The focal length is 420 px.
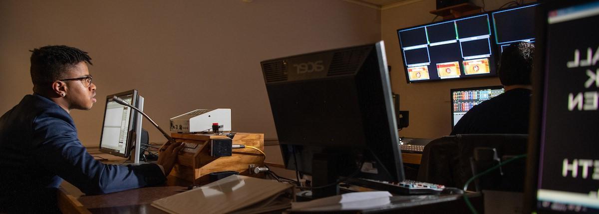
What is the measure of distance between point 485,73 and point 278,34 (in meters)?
2.02

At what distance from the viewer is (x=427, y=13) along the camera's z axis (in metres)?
4.54

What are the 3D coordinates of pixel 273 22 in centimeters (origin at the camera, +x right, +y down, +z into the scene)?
(-27, -86, 425)

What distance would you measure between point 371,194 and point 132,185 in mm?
1064

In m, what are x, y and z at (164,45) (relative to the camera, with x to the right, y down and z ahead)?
(-1.15, -0.53, 3.56)

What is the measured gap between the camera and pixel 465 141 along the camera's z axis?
1341 millimetres

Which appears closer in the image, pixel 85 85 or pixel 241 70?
pixel 85 85

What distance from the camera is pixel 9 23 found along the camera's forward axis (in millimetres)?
2959

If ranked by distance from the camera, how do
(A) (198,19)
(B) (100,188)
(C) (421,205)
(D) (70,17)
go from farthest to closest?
(A) (198,19)
(D) (70,17)
(B) (100,188)
(C) (421,205)

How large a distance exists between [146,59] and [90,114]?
619 millimetres

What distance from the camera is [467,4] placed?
12.7 ft

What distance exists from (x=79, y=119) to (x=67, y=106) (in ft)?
5.04

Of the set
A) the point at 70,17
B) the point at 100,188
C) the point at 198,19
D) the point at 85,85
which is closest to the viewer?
the point at 100,188

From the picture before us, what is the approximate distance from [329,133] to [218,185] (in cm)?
43

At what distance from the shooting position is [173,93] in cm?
361

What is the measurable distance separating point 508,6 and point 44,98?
11.9ft

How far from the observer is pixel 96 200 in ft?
4.62

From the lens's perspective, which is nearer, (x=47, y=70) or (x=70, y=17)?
(x=47, y=70)

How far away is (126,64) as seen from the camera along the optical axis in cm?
337

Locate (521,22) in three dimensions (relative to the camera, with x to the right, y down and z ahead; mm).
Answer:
(1765, -668, 3314)

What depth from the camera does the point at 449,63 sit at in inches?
154

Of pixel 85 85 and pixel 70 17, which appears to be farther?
pixel 70 17

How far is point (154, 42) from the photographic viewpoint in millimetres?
3504
